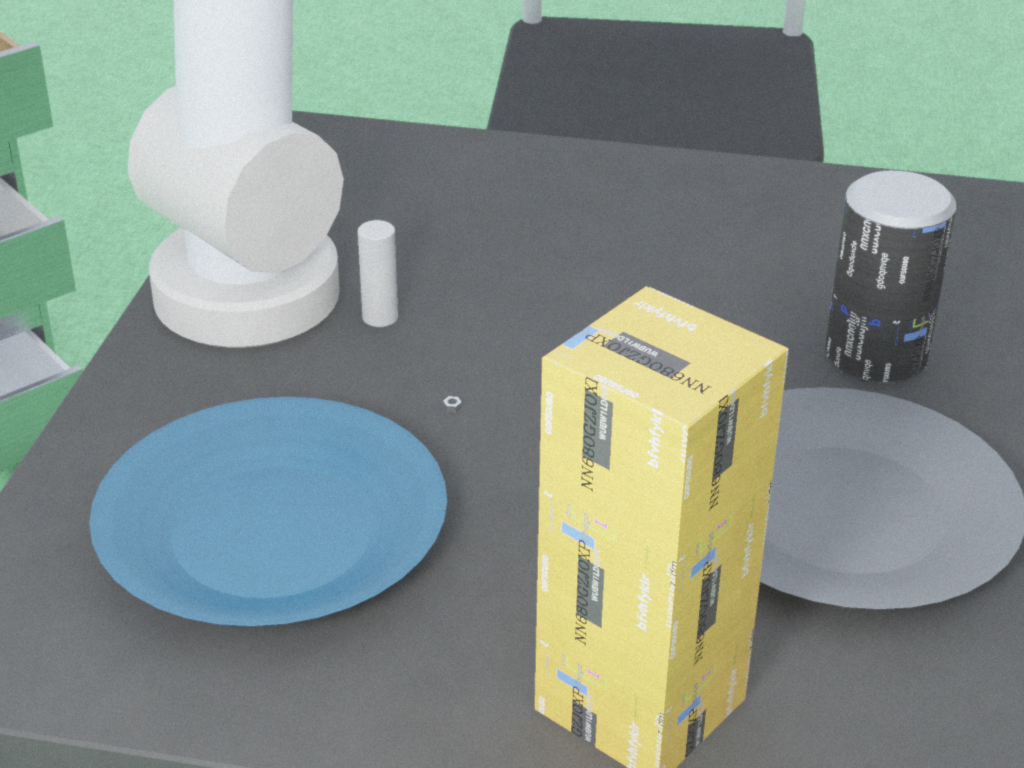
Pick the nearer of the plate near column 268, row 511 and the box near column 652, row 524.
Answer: The box.
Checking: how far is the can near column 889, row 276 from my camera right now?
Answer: 104.5 cm.
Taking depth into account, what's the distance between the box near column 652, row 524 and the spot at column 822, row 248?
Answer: 53.6 cm.
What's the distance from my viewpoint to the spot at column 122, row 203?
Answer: 300.1 cm.
